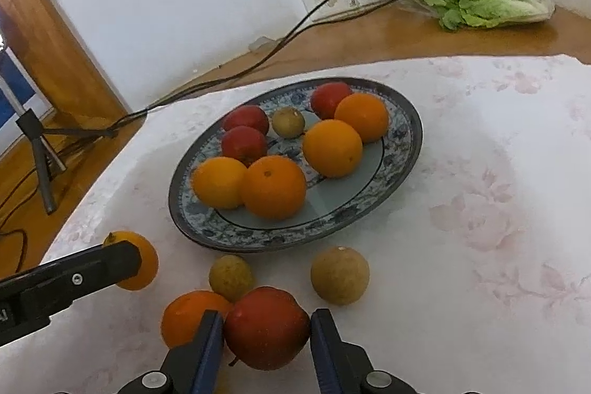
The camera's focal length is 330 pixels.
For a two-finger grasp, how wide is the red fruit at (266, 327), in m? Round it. About 0.03 m, judging by the image.
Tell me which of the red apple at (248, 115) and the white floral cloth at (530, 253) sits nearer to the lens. The white floral cloth is closest.
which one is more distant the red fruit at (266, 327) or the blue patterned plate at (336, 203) I'd go with the blue patterned plate.
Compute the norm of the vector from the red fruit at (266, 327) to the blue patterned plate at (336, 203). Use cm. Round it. Just about 9 cm.
